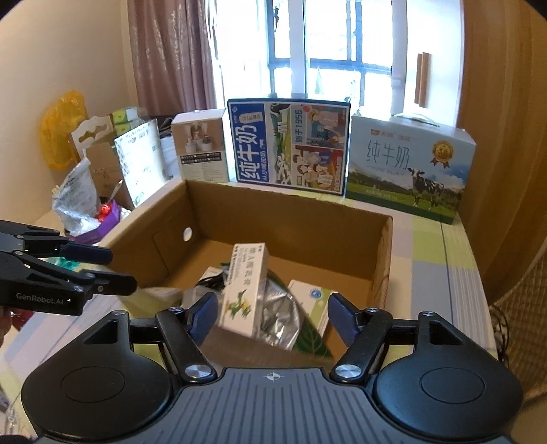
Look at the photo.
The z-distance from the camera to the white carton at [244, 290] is 270 mm.
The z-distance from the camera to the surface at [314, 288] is 352 mm.
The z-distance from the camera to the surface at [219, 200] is 405 mm.
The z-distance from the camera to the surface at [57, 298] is 116 mm.
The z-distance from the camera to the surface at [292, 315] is 267 mm.
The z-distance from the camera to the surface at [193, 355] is 64 mm.
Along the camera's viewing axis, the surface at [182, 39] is 1148 mm out.
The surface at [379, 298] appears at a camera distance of 214 mm.
